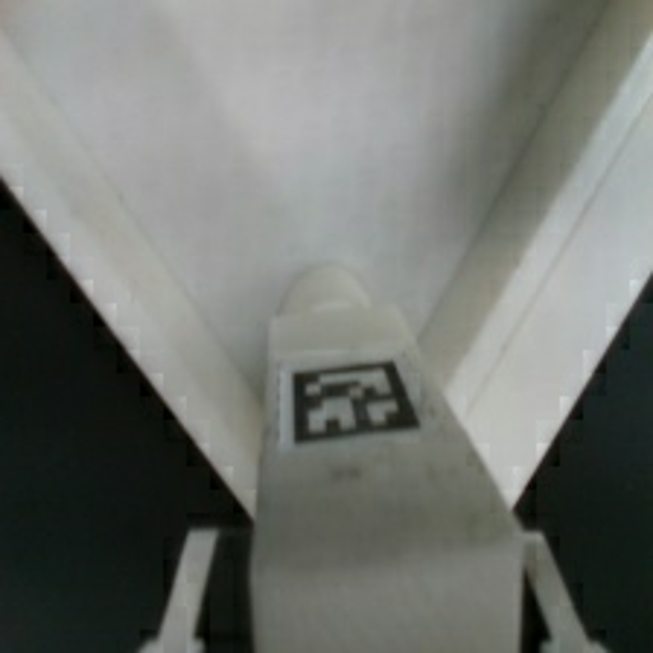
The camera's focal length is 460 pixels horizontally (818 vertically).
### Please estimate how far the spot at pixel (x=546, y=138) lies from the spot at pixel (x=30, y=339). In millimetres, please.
151

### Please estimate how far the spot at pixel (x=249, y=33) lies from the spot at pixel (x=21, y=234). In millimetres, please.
71

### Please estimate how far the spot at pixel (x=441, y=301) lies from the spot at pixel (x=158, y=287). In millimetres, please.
82

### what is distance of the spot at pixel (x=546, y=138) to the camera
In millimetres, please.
131

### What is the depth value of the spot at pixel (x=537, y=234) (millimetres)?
115

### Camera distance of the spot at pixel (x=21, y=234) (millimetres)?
129

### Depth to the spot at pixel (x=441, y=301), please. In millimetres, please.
141

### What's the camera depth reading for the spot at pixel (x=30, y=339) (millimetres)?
133

